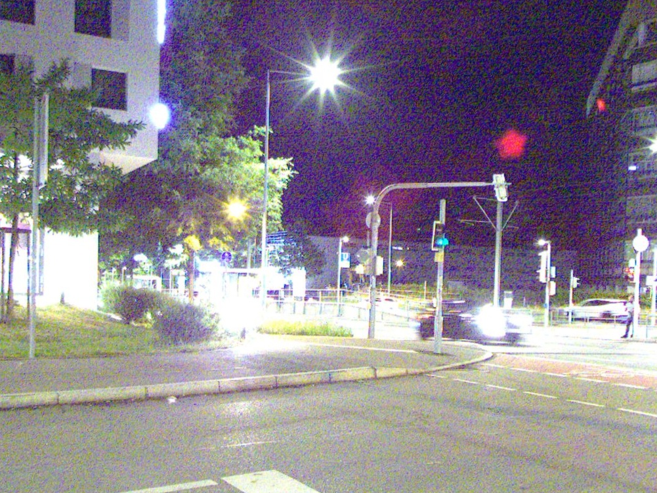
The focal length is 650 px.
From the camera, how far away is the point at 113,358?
355 inches

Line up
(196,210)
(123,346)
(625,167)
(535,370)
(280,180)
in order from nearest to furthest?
(123,346) < (535,370) < (196,210) < (280,180) < (625,167)

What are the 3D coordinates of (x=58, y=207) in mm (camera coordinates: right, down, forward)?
(-5866, -849, 13451)

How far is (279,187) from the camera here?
34.5 m

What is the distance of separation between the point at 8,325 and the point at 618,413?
1067 centimetres

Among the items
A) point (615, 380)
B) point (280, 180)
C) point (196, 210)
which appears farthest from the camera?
point (280, 180)

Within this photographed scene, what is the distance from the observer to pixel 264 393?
8.15 meters

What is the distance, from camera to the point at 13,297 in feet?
50.8

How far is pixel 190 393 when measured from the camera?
7.90 m

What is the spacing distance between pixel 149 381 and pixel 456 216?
32720mm

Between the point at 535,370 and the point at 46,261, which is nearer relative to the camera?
the point at 535,370

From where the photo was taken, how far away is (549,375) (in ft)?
38.0

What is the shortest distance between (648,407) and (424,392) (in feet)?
8.83

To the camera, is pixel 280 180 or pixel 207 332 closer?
pixel 207 332

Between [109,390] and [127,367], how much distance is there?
1121 mm

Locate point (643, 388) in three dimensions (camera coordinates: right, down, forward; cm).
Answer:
(467, 208, 1045)

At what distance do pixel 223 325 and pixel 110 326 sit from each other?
2.50 metres

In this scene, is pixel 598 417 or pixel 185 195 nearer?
pixel 598 417

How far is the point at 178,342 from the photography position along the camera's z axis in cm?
1106

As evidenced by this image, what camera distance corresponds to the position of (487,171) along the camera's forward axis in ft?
87.8

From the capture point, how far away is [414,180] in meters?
23.9

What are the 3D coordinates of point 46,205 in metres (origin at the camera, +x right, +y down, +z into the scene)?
(-5.72, -0.83, 12.53)

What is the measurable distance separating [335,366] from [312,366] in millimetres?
494
